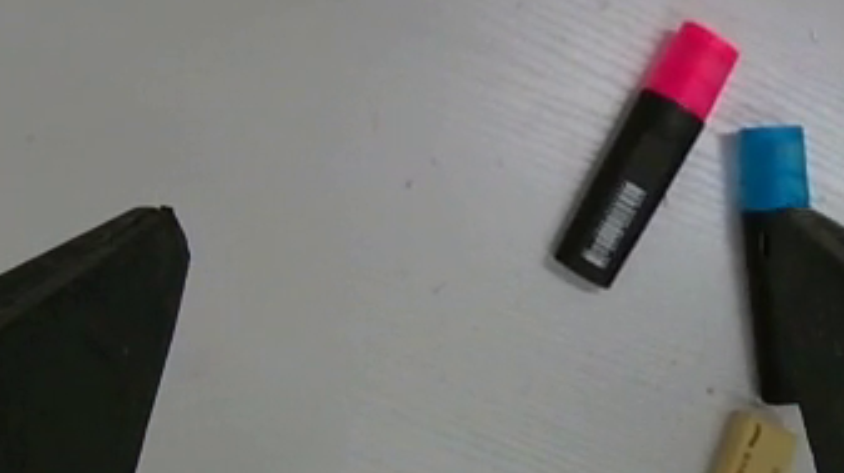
I'm curious, is the pink-capped highlighter @ (669, 108) narrower than 3.7 cm? Reply YES or NO.
YES
Tell me: right or left, which way does the yellowish eraser @ (752, 464) have to move to be centred across the width of the photo?
Left
For the yellowish eraser @ (752, 464) to reach the pink-capped highlighter @ (669, 108), which vertical direction in the image does it need to move?
Up
